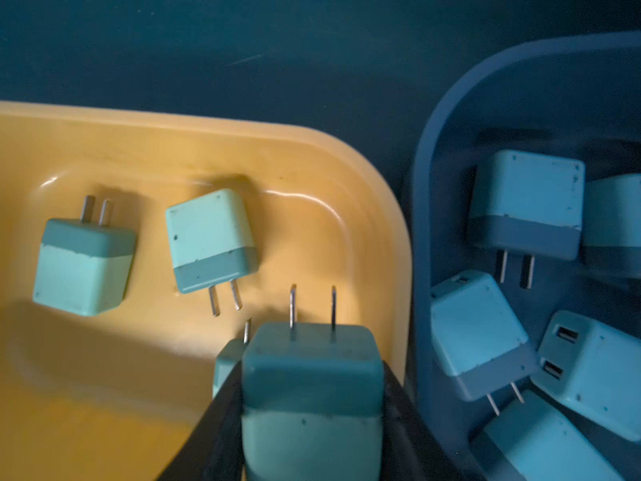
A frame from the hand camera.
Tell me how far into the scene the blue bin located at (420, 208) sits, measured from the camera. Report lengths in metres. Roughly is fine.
roughly 0.10 m
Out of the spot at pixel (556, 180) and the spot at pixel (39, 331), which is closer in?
the spot at pixel (556, 180)
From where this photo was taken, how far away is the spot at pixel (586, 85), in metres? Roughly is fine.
roughly 0.12 m
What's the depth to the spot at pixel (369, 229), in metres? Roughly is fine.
roughly 0.13 m
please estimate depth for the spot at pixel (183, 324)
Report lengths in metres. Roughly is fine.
roughly 0.16 m
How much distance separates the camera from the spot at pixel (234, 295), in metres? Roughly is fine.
roughly 0.16 m
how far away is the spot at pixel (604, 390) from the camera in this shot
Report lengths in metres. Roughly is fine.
roughly 0.13 m
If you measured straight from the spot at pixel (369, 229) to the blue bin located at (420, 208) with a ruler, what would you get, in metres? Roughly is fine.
roughly 0.04 m
